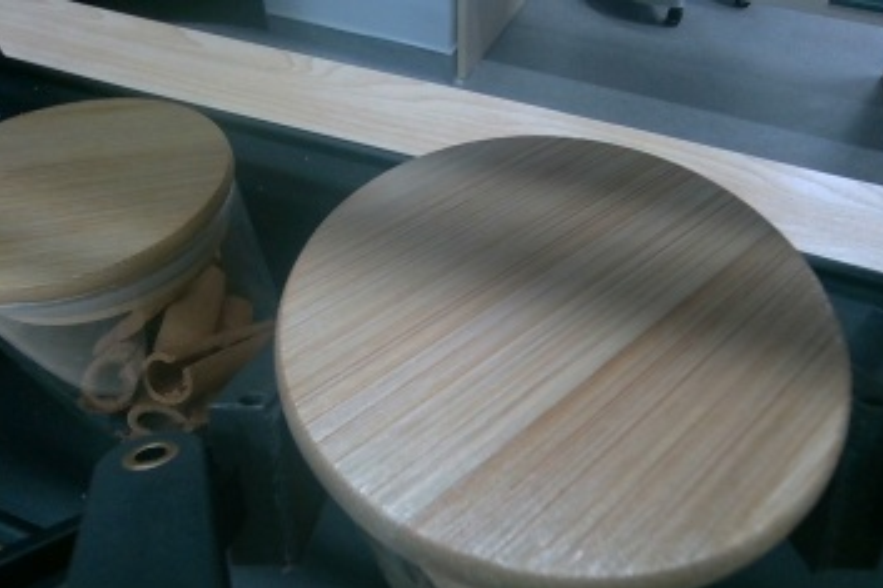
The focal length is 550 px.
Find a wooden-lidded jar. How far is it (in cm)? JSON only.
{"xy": [101, 228], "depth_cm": 10.0}
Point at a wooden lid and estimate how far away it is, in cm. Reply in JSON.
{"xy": [566, 371], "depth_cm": 6.9}
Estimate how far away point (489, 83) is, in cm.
149.3
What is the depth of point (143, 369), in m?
0.11
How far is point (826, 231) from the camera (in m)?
0.25
